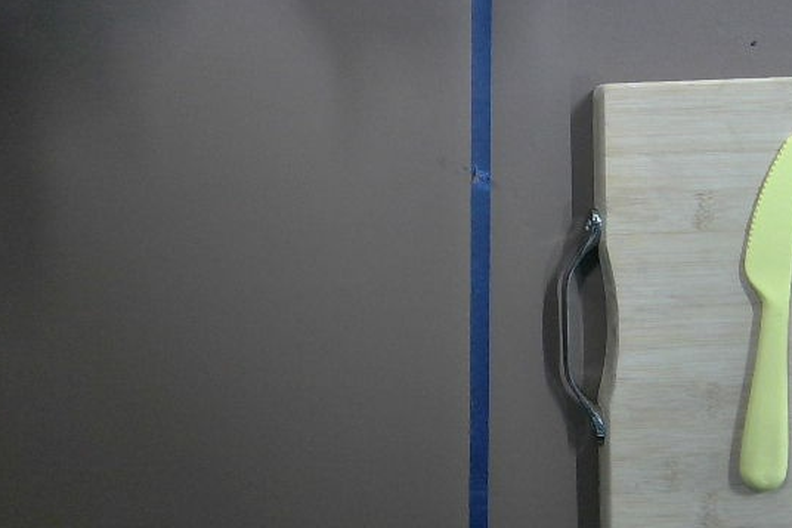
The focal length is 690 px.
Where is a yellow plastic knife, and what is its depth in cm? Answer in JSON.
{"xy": [770, 243], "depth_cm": 33.8}
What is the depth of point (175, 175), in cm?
34.8
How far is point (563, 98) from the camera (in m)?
0.348
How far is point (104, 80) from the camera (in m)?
0.346
